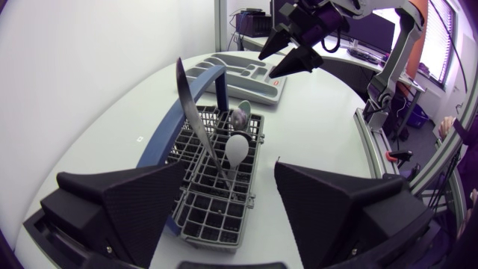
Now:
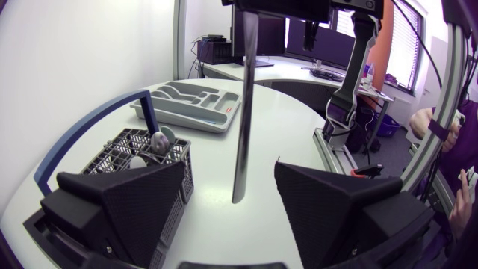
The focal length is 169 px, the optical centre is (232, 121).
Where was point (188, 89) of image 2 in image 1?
[235, 61]
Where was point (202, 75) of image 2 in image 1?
[241, 48]
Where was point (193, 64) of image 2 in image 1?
[232, 37]
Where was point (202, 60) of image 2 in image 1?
[242, 33]
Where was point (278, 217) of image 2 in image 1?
hidden
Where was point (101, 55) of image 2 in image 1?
[143, 28]
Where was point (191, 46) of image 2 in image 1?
[230, 19]
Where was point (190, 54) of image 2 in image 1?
[229, 26]
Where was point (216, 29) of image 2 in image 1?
[254, 3]
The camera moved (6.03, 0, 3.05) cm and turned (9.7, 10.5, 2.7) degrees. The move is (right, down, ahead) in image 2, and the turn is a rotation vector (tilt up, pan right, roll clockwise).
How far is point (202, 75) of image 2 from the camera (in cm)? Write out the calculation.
Match in image 1: (241, 48)
Lens distortion: too large to triangulate
Estimated depth ≈ 151.9 cm
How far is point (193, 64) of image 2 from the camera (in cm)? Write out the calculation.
Match in image 1: (232, 37)
Lens distortion: too large to triangulate
Estimated depth ≈ 149.8 cm
